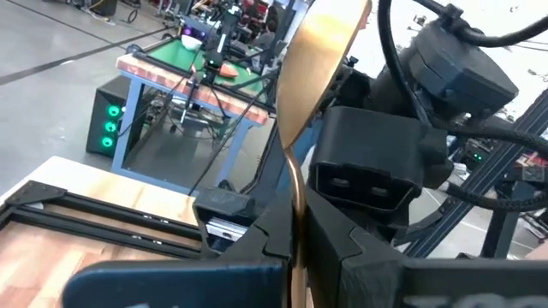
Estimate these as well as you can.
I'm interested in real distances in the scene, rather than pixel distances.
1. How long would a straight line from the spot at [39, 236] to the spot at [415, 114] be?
Straight line: 22.6 in.
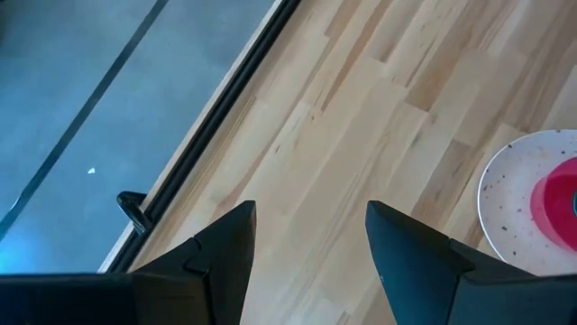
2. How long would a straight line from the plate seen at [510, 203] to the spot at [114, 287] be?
Straight line: 18.1 in.
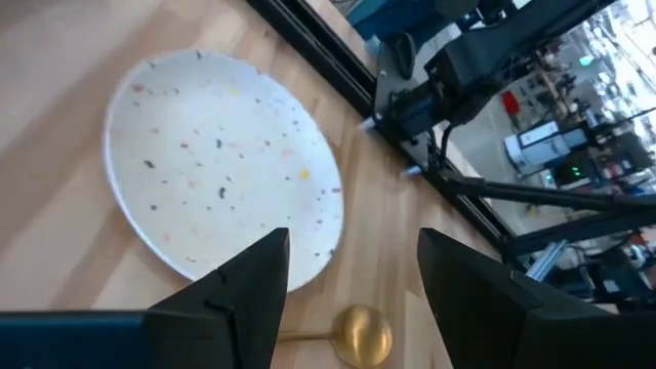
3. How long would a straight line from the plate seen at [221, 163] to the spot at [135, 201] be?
Straight line: 2.9 in.
